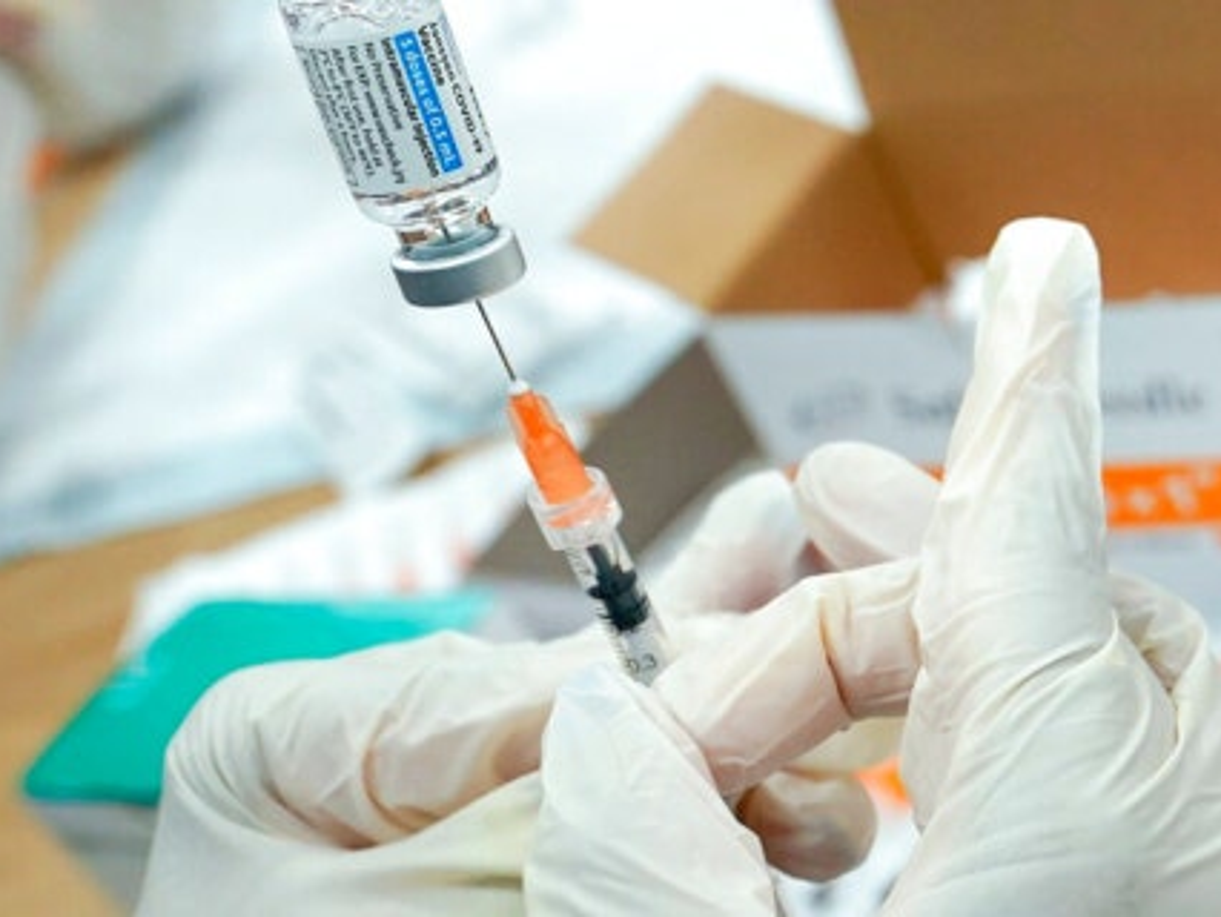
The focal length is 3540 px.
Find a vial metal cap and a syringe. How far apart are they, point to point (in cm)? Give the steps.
Vial metal cap: at (460, 267), depth ~ 36.3 cm
Syringe: at (586, 531), depth ~ 38.0 cm
Gap across the image ~ 3.0 cm
Depth gap = 38.0 - 36.3 = 1.7 cm
Straight-line distance = sqrt(gap across the image**2 + depth gap**2) = sqrt(3.0**2 + 1.7**2) = 3.4 cm
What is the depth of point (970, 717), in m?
0.355
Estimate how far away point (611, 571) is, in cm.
38.3
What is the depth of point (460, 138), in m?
0.364
